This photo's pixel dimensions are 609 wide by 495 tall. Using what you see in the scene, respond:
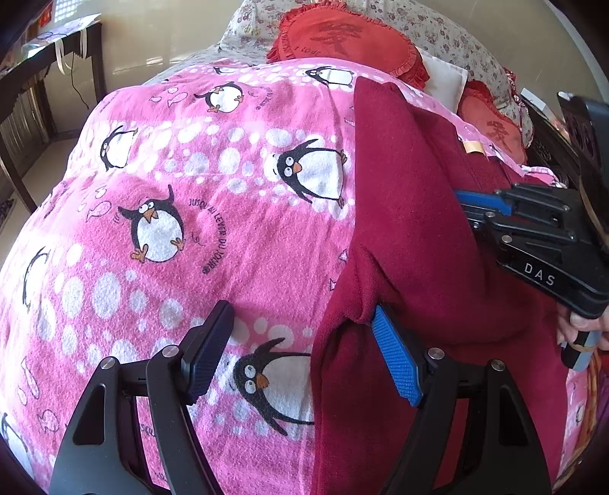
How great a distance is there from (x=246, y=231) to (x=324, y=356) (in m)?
0.084

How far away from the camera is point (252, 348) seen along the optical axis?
10.9 cm

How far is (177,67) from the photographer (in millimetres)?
411

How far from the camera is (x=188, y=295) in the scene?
0.358 ft

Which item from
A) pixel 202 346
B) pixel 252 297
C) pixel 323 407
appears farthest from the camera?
pixel 252 297

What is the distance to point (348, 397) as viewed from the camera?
100 millimetres

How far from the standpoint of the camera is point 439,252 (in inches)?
4.28

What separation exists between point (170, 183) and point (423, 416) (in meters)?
0.178

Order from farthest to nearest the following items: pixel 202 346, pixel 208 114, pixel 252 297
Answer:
pixel 208 114 > pixel 252 297 > pixel 202 346

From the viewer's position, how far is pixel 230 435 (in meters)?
0.084

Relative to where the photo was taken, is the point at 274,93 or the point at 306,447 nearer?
the point at 306,447

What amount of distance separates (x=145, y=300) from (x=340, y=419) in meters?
0.116

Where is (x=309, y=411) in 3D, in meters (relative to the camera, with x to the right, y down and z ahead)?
(0.004, 0.084, 0.101)

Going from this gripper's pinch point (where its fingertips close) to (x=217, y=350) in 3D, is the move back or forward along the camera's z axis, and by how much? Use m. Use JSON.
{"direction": "back", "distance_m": 0.042}

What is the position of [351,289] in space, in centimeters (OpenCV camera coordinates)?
(2.6, 2.1, 11.7)

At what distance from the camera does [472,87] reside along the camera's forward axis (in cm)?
52.9

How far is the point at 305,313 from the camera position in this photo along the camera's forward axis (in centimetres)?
12.6

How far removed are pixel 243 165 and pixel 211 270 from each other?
8.0 cm

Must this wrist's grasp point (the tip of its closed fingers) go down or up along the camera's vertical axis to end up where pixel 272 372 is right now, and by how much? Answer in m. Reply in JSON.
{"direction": "down", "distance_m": 0.028}

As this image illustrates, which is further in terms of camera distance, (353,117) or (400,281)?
(353,117)

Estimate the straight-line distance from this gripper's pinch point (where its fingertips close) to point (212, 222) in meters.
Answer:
0.074

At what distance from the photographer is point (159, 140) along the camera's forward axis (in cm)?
15.0

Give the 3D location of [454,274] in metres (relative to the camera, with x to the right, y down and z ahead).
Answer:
(0.085, 0.014, 0.109)

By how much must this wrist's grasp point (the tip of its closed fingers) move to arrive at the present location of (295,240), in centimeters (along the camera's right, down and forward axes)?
(-0.3, -4.1, 1.4)

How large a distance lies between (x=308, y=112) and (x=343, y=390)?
0.195m

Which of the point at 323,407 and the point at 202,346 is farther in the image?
the point at 323,407

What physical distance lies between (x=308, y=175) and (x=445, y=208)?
0.310 ft
